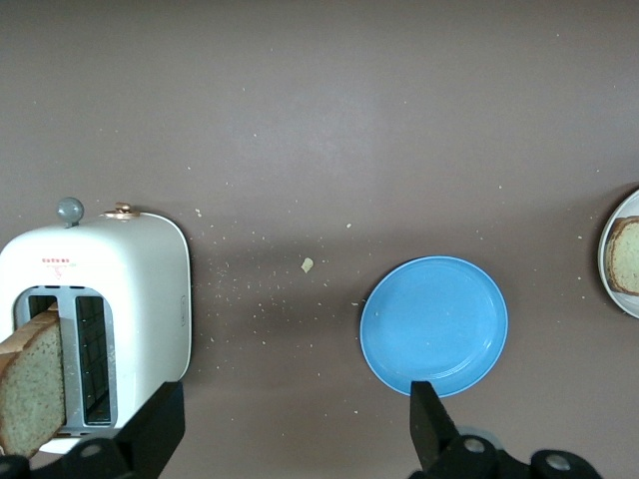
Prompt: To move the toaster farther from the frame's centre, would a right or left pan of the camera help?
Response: right

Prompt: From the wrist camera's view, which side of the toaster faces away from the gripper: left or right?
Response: left

